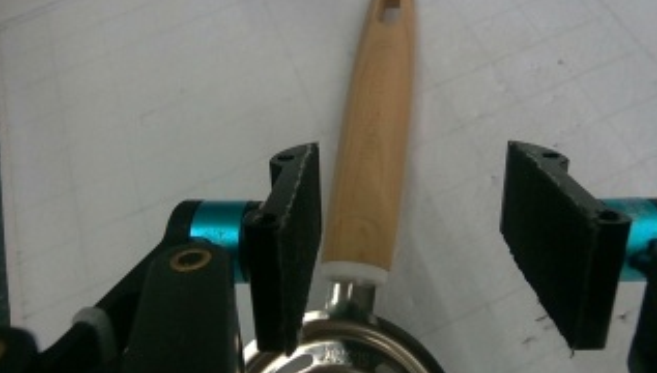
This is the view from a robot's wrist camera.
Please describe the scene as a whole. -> A utensil with a wood-like handle and a rounded, shiny metal end rests on a whitish surface marked with faint lines. Two black gripper fingers with teal metallic parts are positioned on either side of it. The metal end is cut off by the bottom edge of the photo.
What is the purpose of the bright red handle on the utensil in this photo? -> The handle is not bright red; it is a light brown, wood-like colour.
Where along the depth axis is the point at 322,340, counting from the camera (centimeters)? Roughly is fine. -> 13
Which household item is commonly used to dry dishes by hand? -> A tea towel.
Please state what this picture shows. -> The picture shows a utensil with a light brown handle and a shiny metal end lying on a pale surface between two black gripper fingers.
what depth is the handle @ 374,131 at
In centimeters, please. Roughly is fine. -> 15
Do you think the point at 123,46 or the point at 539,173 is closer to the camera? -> point at 539,173
